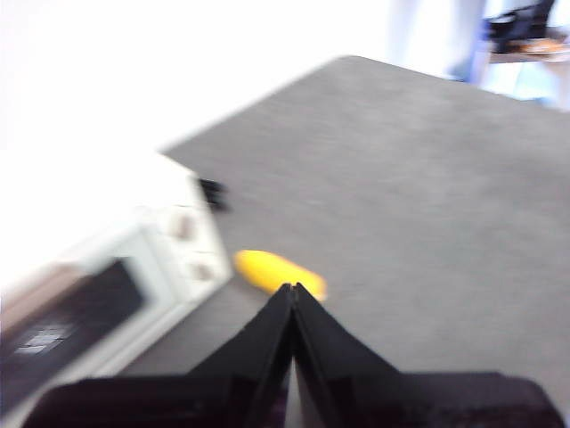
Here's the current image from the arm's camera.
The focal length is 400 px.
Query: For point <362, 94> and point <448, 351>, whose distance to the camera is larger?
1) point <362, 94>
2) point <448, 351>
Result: 1) point <362, 94>
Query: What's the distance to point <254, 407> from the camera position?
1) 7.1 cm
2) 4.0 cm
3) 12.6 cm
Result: 1) 7.1 cm
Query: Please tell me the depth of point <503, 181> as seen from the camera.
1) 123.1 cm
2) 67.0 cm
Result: 2) 67.0 cm
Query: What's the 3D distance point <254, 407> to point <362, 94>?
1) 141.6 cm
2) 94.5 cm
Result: 2) 94.5 cm
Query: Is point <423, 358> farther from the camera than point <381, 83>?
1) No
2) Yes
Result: 1) No
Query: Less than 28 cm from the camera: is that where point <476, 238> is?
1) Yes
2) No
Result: 2) No
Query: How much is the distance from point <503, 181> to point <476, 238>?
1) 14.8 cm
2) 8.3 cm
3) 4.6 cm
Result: 1) 14.8 cm
